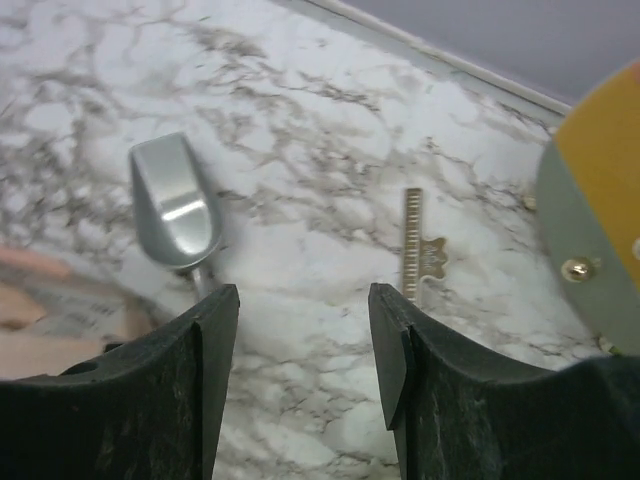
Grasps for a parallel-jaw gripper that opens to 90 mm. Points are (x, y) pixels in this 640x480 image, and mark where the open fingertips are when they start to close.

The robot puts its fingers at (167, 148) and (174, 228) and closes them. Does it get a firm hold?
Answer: No

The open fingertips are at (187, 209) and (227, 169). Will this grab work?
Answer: Yes

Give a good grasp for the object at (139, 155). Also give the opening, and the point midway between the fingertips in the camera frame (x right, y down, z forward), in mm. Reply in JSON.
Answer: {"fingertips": [[131, 212], [219, 189]], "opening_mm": 90, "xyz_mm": [-146, -41, 394]}

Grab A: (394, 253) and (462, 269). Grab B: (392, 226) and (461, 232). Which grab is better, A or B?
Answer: A

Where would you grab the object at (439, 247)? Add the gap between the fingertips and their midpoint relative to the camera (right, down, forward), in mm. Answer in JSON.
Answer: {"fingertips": [[402, 250], [456, 267]], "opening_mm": 55, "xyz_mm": [105, 17, 385]}

